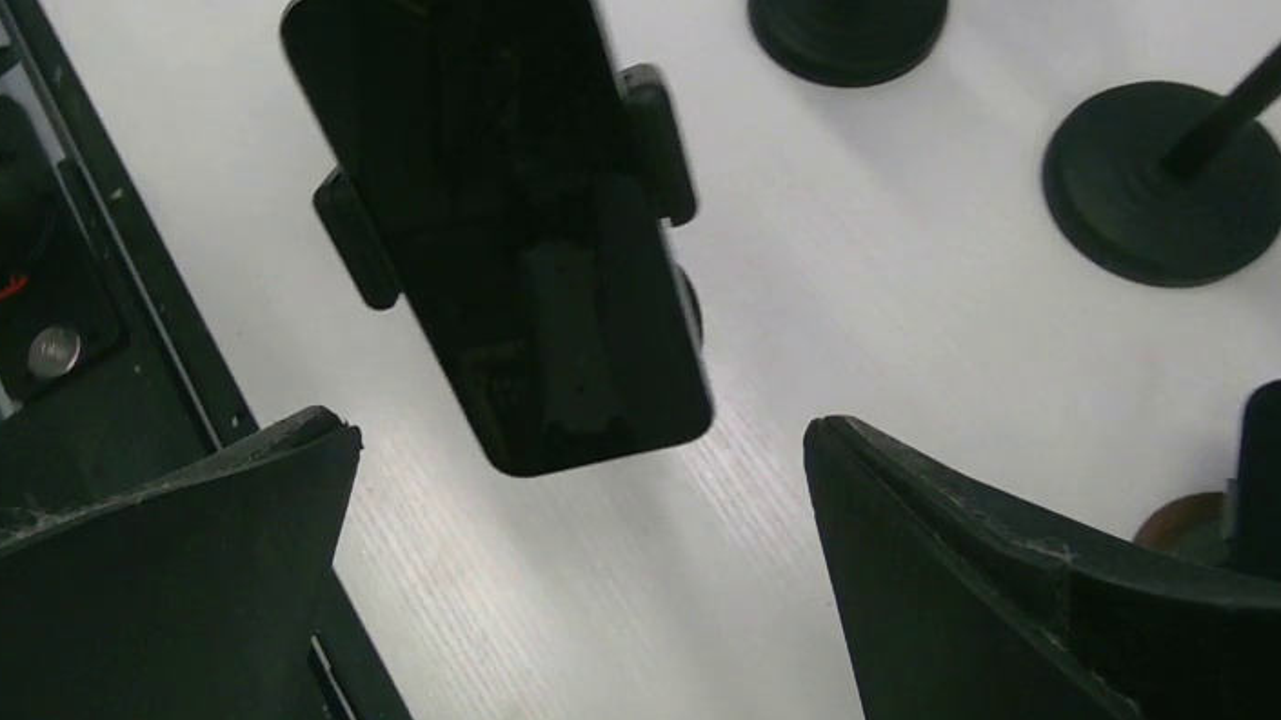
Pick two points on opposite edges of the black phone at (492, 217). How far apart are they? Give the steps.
Actual span ≈ 8.1 cm
Endpoints: (350, 269), (656, 158)
Span in pixels = √((656 - 350)² + (269 - 158)²) = 326 px
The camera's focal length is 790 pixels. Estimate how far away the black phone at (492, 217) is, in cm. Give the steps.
Distance from the camera = focal length · actual span / span in pixels = 790 · 8.1 / 326 = 19.6 cm
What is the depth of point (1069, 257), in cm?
39.6
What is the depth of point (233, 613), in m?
0.100
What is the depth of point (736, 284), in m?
0.410
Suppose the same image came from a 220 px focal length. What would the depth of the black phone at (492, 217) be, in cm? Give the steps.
Distance from the camera = focal length · actual span / span in pixels = 220 · 8.1 / 326 = 5.5 cm
